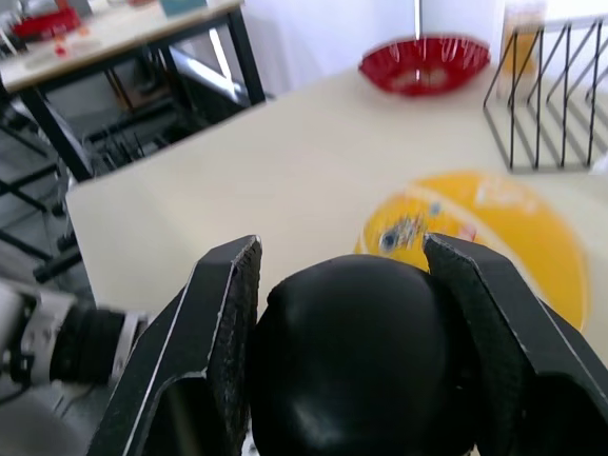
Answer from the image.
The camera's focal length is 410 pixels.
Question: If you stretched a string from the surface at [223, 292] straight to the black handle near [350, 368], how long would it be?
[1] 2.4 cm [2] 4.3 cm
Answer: 1

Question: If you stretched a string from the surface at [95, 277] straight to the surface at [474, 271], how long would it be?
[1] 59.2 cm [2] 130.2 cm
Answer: 1

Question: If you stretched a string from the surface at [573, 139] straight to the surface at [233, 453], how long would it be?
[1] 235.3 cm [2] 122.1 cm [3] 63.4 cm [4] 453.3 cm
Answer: 3

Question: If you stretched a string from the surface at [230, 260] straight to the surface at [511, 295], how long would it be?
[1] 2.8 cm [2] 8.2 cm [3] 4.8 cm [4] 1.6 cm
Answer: 3

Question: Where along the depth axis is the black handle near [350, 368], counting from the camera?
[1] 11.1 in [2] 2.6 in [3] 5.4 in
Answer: 2

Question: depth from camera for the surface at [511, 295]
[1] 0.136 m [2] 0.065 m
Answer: 2

